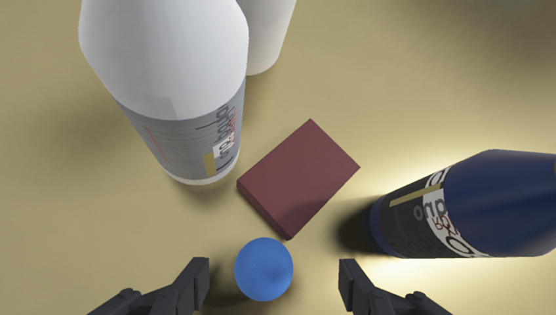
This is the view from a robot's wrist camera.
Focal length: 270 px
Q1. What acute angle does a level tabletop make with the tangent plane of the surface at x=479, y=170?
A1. 63 deg

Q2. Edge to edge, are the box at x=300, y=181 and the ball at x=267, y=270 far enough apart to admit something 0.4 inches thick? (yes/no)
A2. No

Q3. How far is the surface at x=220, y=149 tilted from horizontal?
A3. 90 deg

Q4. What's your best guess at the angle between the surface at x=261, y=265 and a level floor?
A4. 12 deg

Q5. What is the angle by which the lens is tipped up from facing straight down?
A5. 23 deg

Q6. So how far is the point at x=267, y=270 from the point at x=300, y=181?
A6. 2.8 inches

